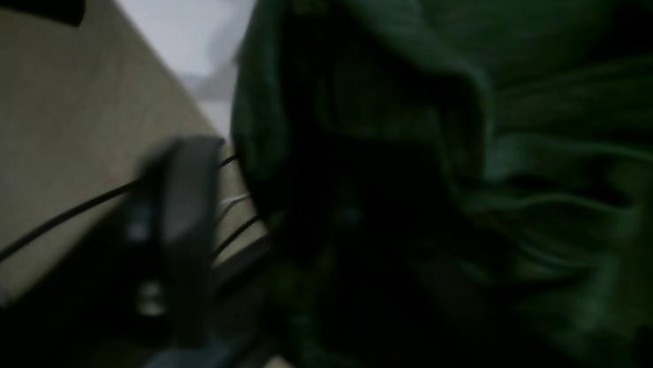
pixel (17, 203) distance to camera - 1.42 m
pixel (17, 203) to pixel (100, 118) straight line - 0.52 m
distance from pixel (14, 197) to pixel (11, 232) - 0.14 m
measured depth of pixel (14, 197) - 1.42 m
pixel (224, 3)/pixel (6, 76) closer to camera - pixel (224, 3)
